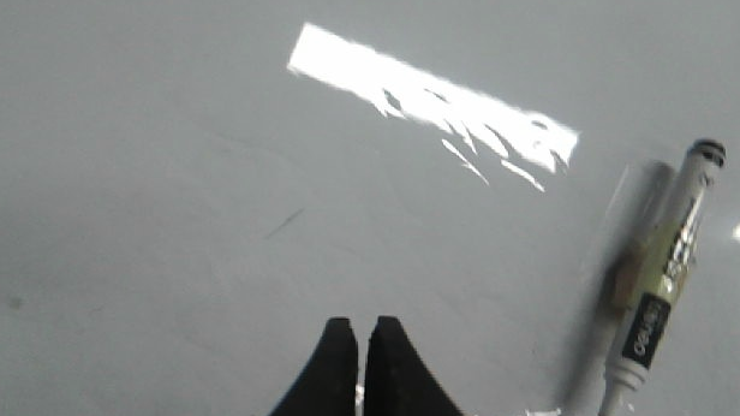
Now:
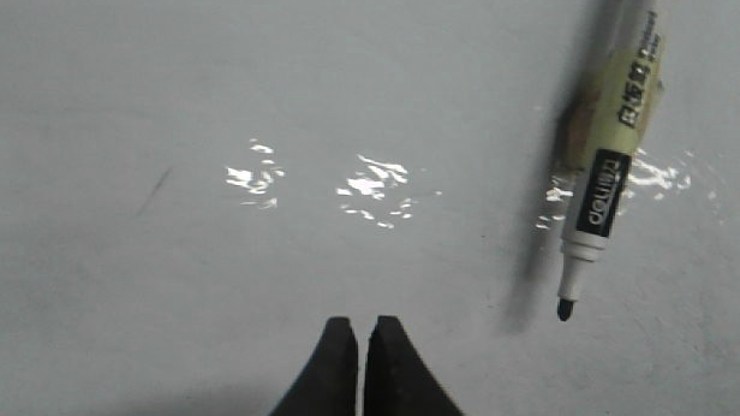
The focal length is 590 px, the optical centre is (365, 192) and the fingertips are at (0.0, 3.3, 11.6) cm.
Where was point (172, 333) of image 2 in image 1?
[260, 348]
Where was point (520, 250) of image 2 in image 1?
[563, 375]
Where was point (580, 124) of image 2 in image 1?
[628, 274]
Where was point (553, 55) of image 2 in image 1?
[609, 218]
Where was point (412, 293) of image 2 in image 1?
[465, 383]
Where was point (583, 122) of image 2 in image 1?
[630, 271]
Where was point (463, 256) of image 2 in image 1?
[513, 364]
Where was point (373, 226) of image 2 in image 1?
[444, 309]
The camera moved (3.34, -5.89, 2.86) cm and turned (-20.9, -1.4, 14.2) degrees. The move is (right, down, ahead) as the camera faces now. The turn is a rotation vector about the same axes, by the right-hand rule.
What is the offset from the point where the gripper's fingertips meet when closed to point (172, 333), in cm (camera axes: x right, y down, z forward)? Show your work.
In image 1: (260, 348)
Lens distortion: small
Without the rotation = (260, 348) rotated by (20.9, 1.4, -14.2) degrees = (292, 149)
Disparity in y = 149 − 333 = -184 px
Pixels from centre = 149 − 192 = -43 px
Depth = (focal length × move down − pixels from centre × move ahead) ÷ disparity = (590 × (-5.89) − (-43) × 2.86) ÷ (-184) = (-3475.1 − (-122.98)) ÷ (-184) = -3352.12 ÷ (-184) = 18.2 cm
Right of the camera = (x − centre x) × depth ÷ focal length = (172 − 365) × 18.2 ÷ 590 = -6.0 cm
Down from the camera = (y − centre y) × depth ÷ focal length = (333 − 192) × 18.2 ÷ 590 = 4.3 cm
From the fingertips = (right, down, depth) − fingertips = (-6.0, 4.3, 18.2) − (0.0, 3.3, 11.6) = (-6.0, 1.0, 6.6) cm
Between the fingers? no
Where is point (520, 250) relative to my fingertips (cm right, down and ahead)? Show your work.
In image 1: (563, 375)
Lens distortion: small
Without the rotation = (563, 375) rotated by (20.9, 1.4, -14.2) degrees = (585, 103)
Disparity in y = 103 − 250 = -147 px
Pixels from centre = 103 − 192 = -89 px
Depth = (focal length × move down − pixels from centre × move ahead) ÷ disparity = (590 × (-5.89) − (-89) × 2.86) ÷ (-147) = (-3475.1 − (-254.54)) ÷ (-147) = -3220.56 ÷ (-147) = 21.9 cm
Right of the camera = (x − centre x) × depth ÷ focal length = (520 − 365) × 21.9 ÷ 590 = 5.8 cm
Down from the camera = (y − centre y) × depth ÷ focal length = (250 − 192) × 21.9 ÷ 590 = 2.2 cm
From the fingertips = (right, down, depth) − fingertips = (5.8, 2.2, 21.9) − (0.0, 3.3, 11.6) = (5.8, -1.1, 10.3) cm
Between the fingers? no
